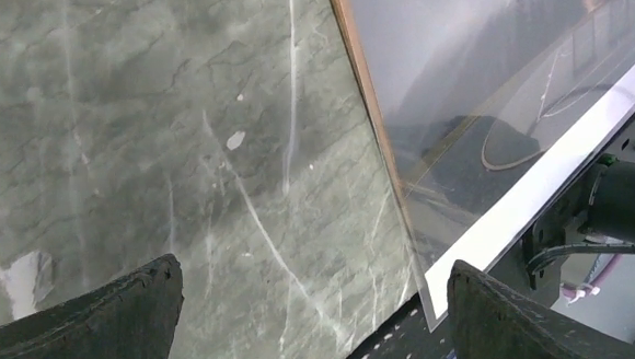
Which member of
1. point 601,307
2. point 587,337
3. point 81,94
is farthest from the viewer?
point 601,307

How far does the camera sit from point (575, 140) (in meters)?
0.355

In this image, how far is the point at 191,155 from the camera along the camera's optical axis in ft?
0.548

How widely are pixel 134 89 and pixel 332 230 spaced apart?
10.5 centimetres

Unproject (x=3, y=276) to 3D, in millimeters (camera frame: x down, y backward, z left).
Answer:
(28, -138, 92)

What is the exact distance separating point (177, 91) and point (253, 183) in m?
0.045

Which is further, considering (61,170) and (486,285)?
(61,170)

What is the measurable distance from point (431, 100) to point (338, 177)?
0.223 feet

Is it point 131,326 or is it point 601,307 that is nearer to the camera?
point 131,326

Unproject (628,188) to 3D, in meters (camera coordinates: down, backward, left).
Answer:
(0.007, -0.350, -0.237)

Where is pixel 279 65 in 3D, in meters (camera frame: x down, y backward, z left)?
(-0.043, -0.182, 0.014)

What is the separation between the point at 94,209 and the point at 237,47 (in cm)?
7.2

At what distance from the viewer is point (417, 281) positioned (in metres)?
0.266

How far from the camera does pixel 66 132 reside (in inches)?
5.57

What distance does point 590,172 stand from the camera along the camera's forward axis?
370mm

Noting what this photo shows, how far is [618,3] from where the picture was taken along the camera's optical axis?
35.2 cm

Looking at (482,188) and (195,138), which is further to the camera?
(482,188)

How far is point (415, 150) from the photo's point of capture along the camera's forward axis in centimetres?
24.0

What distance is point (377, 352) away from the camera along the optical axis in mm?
258

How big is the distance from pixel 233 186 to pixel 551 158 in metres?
0.255

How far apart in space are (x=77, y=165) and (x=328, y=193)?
0.103m

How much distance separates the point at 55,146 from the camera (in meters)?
0.140

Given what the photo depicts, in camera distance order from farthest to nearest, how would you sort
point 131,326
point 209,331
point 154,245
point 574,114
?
1. point 574,114
2. point 209,331
3. point 154,245
4. point 131,326
